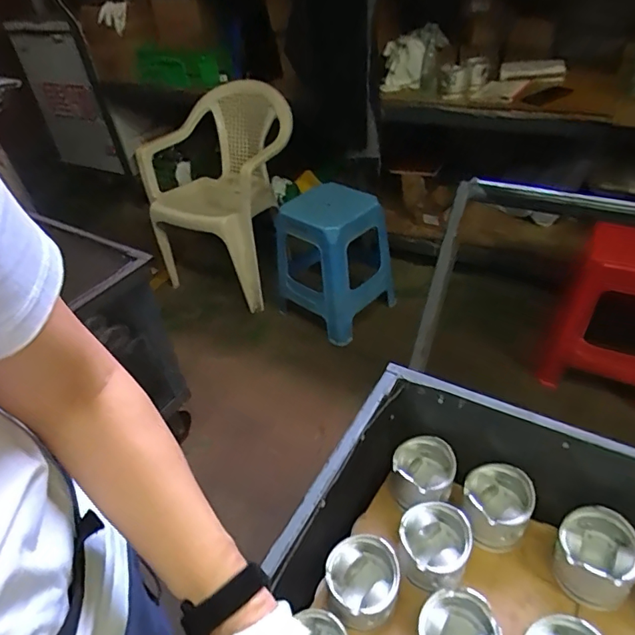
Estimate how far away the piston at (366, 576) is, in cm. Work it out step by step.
Endpoints: (363, 533), (363, 630)
Physical span ≈ 12.6 cm
Span in pixels = 630 - 533 = 97 px
Focal length ≈ 470 px
Distance from the camera = focal length · physical span / span in pixels = 470 · 12.6 / 97 = 61.1 cm
